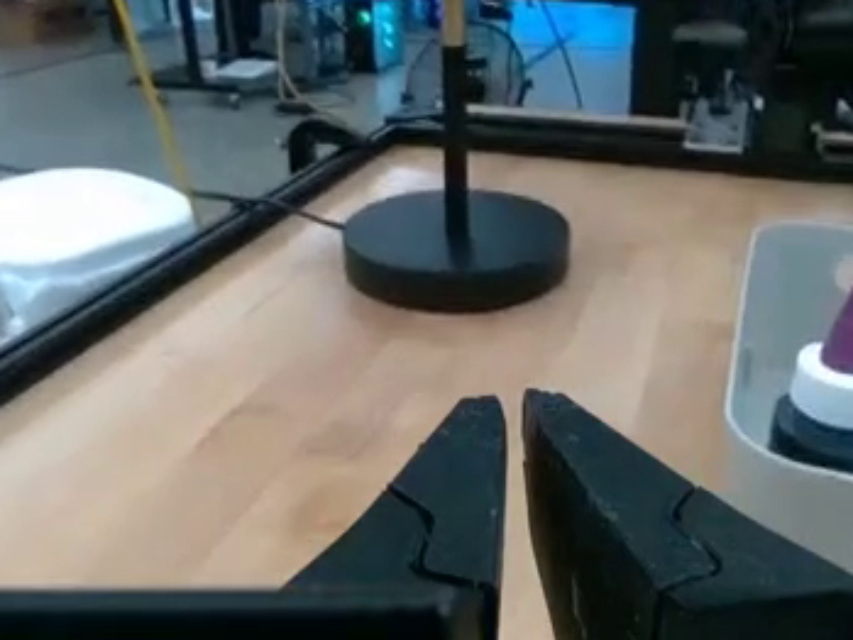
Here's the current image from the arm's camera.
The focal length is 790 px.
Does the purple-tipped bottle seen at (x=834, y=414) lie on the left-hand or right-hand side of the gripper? right
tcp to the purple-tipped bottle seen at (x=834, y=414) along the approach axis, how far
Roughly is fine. 0.11 m
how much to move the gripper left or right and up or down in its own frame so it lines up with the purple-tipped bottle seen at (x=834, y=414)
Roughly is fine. right by 0.11 m, down by 0.06 m
